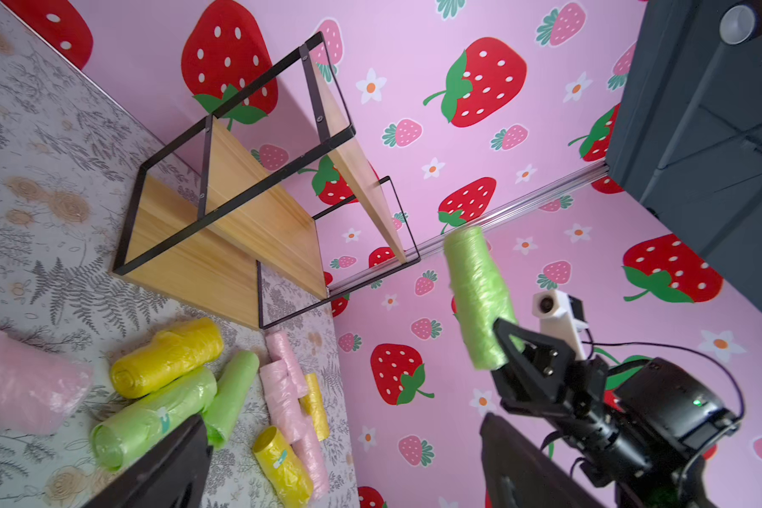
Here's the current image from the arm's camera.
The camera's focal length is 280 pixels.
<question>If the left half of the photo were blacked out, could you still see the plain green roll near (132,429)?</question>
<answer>no</answer>
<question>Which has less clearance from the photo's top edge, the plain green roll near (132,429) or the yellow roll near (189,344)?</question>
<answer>the yellow roll</answer>
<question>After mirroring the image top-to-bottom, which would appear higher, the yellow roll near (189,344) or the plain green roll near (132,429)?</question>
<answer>the plain green roll</answer>
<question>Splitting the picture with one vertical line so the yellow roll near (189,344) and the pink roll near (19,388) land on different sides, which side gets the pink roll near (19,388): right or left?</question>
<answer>left</answer>
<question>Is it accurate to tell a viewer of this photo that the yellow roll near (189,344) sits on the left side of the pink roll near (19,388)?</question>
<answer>no</answer>
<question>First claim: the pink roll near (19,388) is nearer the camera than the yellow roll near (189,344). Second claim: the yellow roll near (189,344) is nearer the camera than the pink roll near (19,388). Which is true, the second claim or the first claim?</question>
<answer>the first claim</answer>
